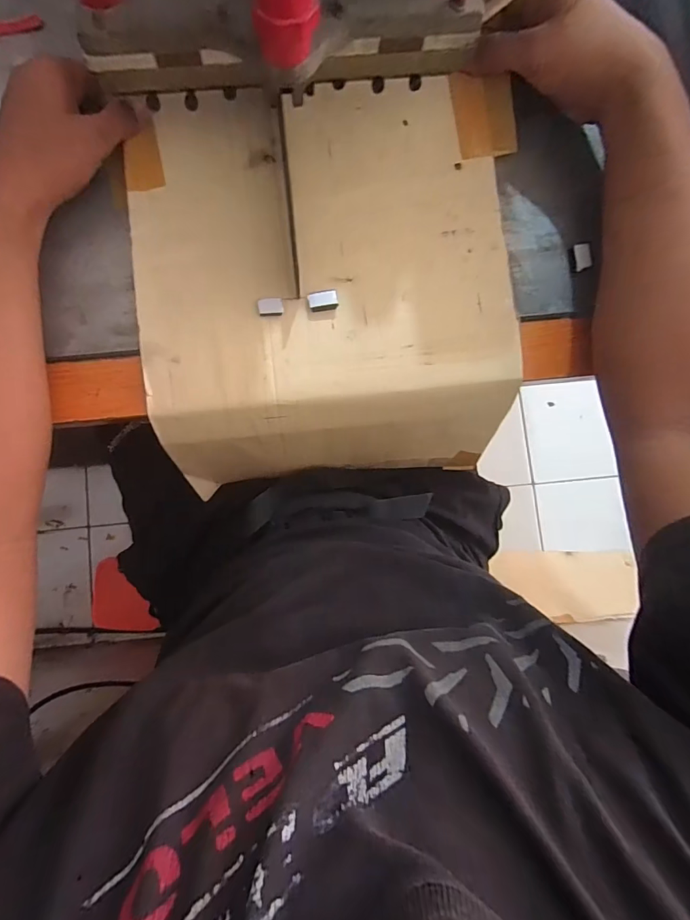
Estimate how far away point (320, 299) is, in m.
0.34
